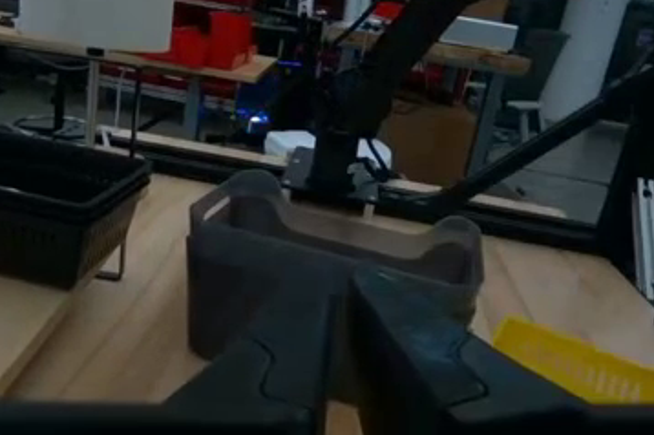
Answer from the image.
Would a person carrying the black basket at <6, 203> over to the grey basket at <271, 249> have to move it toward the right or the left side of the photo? right
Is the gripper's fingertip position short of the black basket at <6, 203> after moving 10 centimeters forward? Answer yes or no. Yes
